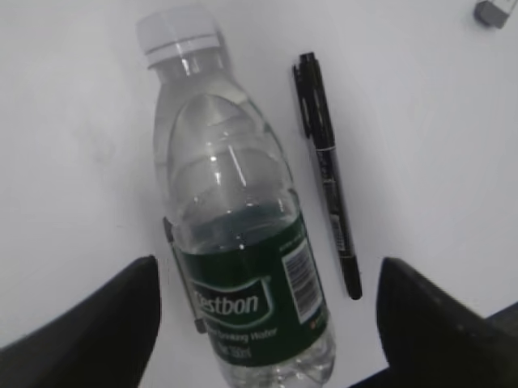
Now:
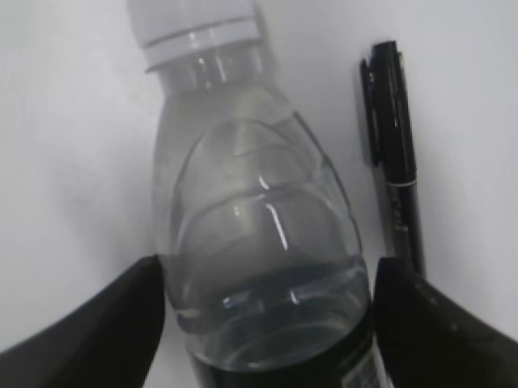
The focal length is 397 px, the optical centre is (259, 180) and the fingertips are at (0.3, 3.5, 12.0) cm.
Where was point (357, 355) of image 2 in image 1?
[292, 245]
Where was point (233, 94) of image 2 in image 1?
[204, 80]
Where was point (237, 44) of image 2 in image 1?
[206, 50]
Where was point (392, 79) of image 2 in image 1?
[312, 76]
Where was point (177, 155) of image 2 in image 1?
[169, 116]
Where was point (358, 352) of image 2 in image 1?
[292, 243]
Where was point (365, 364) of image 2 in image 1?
[298, 252]
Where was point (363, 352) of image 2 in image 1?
[296, 244]
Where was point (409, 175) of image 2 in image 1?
[330, 142]
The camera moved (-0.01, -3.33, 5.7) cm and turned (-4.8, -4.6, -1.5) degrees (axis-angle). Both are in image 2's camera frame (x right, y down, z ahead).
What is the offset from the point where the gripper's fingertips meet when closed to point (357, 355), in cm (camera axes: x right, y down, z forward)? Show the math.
Match in image 1: (292, 245)
Lens distortion: small
Without the rotation = (292, 245) rotated by (4.8, 4.6, 1.5) degrees = (323, 213)
Shift in y = 213 - 355 = -142 px
Pixels from centre = 213 - 180 = 33 px
Depth = (focal length × move down - pixels from centre × move ahead) / shift = (397 × (-3.33) - 33 × 5.7) / (-142) = (-1322.01 - 188.1) / (-142) = -1510.11 / (-142) = 10.6 cm
Right of the camera = (x - centre x) × depth / focal length = (357 - 259) × 10.6 / 397 = 2.6 cm
Down from the camera = (y - centre y) × depth / focal length = (355 - 180) × 10.6 / 397 = 4.7 cm
Offset = (right, down, depth) - fingertips = (2.6, 4.7, 10.6) - (0.3, 3.5, 12.0) = (2.3, 1.2, -1.4) cm
Between the fingers? maybe
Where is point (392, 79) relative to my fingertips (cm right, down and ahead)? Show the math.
Match in image 1: (312, 76)
Lens distortion: small
Without the rotation = (312, 76) rotated by (4.8, 4.6, 1.5) degrees = (350, 40)
Shift in x = 350 - 392 = -42 px
Pixels from centre = 350 - 259 = 91 px
Depth = (focal length × move right - pixels from centre × move ahead) / shift = (397 × (-0.01) - 91 × 5.7) / (-42) = (-3.97 - 518.7) / (-42) = -522.67 / (-42) = 12.4 cm
Right of the camera = (x - centre x) × depth / focal length = (392 - 259) × 12.4 / 397 = 4.2 cm
Down from the camera = (y - centre y) × depth / focal length = (79 - 180) × 12.4 / 397 = -3.2 cm
Offset = (right, down, depth) - fingertips = (4.2, -3.2, 12.4) - (0.3, 3.5, 12.0) = (3.9, -6.7, 0.4) cm
Between the fingers? no
